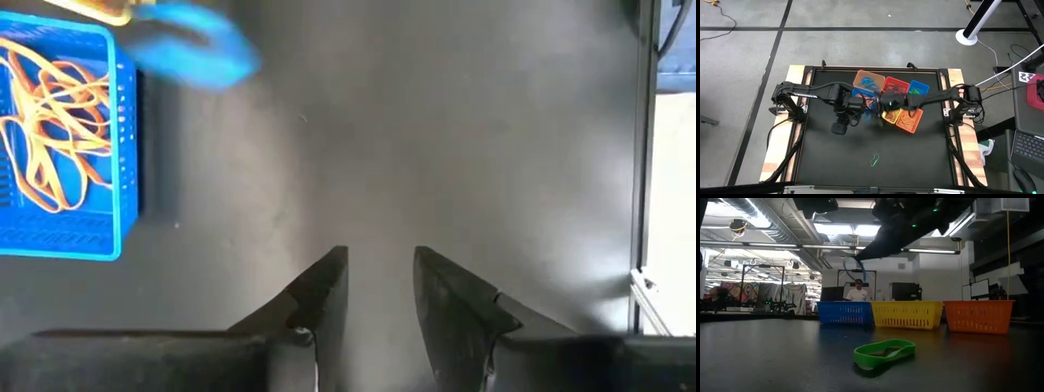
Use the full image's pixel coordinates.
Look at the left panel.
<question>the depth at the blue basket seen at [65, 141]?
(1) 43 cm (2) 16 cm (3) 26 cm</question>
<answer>3</answer>
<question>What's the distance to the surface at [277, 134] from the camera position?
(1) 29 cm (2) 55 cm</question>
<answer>1</answer>
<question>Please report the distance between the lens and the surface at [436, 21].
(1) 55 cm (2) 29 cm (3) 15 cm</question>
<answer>2</answer>
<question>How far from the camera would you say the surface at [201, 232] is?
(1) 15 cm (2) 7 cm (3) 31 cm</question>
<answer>3</answer>
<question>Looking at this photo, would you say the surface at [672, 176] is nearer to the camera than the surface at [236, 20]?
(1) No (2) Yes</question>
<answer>1</answer>
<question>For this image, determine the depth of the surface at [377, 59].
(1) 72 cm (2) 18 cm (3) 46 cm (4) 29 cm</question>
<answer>4</answer>
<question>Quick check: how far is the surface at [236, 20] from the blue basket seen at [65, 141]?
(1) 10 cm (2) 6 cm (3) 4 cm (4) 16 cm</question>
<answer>4</answer>
